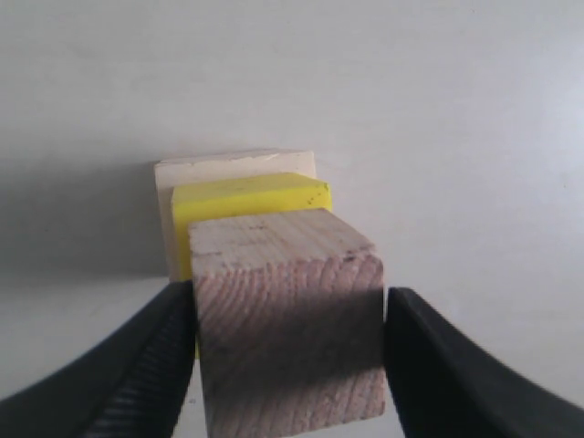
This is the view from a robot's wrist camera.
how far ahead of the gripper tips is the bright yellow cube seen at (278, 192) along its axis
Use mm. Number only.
57

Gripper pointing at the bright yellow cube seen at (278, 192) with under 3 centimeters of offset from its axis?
yep

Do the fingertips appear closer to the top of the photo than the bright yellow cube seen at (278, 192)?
nope

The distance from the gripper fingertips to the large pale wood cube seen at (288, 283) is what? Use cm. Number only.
1.9

